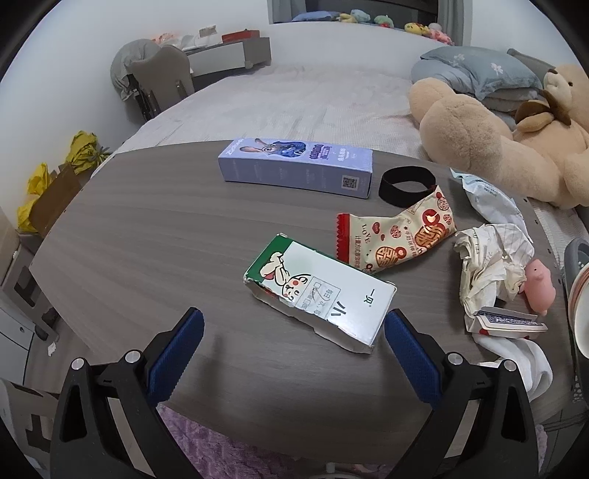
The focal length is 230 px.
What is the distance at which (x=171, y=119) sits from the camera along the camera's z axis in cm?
68.9

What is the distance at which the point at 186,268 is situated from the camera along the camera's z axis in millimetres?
165

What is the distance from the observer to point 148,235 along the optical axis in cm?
19.0

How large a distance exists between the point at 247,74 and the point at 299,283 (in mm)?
1519

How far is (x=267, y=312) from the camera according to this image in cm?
14.1

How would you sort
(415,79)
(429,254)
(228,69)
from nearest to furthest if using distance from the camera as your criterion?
(429,254) < (415,79) < (228,69)

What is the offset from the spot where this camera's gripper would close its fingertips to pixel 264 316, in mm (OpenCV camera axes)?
(-19, 10, 9)

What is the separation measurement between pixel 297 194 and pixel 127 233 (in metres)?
0.188

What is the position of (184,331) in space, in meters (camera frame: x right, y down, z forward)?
(-0.049, 0.037, 0.087)

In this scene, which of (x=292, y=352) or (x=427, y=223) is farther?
(x=427, y=223)

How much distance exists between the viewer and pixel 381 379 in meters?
0.110

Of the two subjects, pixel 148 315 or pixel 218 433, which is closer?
pixel 218 433

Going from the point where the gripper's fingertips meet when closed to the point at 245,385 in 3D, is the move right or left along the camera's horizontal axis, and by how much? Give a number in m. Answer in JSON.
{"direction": "left", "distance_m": 0.029}

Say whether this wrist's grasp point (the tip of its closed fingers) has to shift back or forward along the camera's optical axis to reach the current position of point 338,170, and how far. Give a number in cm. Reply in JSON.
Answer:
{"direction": "forward", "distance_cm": 5.5}

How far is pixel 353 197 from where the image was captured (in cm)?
20.4

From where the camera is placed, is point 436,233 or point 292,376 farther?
point 436,233

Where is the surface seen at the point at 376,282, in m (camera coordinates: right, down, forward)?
(0.045, 0.019, 0.117)

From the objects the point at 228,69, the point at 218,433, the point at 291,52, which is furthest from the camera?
the point at 291,52

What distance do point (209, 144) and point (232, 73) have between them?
4.314 feet

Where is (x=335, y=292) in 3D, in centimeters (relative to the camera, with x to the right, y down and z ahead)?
(2.1, 2.4, 11.7)

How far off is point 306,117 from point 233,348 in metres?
0.612

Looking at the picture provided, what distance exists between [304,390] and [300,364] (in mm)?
16

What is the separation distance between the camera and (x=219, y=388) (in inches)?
4.37

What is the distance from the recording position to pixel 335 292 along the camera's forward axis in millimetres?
117

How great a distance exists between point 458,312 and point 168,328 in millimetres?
209

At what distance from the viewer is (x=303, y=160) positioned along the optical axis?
0.627 feet

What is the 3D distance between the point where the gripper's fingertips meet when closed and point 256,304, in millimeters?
30
